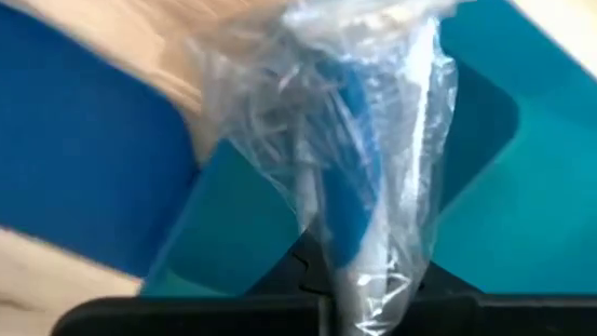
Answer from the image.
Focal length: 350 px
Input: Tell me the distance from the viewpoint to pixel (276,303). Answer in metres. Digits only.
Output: 0.04
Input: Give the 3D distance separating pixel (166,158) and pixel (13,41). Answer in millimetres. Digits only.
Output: 65
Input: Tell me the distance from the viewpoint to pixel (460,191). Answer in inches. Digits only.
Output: 7
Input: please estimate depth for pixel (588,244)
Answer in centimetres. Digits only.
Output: 18
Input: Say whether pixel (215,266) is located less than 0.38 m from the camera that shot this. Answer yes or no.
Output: Yes.
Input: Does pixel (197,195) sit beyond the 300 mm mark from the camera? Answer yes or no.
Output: No.
